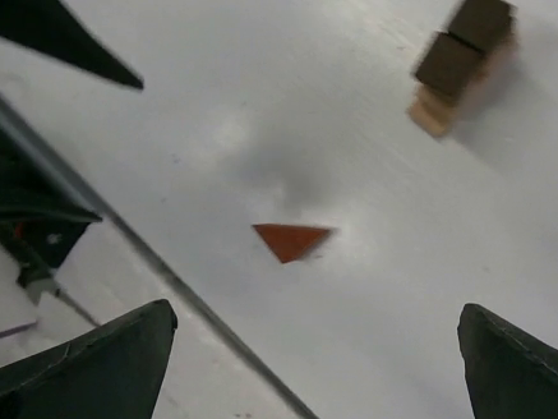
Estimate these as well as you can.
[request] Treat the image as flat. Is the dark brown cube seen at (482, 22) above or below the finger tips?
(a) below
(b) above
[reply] b
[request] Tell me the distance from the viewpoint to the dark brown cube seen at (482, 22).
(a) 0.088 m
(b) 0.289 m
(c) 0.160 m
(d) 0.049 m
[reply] b
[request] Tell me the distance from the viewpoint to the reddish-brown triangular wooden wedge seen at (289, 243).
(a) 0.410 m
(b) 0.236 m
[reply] a
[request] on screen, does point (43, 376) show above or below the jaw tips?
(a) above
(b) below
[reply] b
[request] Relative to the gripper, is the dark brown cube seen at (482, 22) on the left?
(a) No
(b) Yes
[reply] a
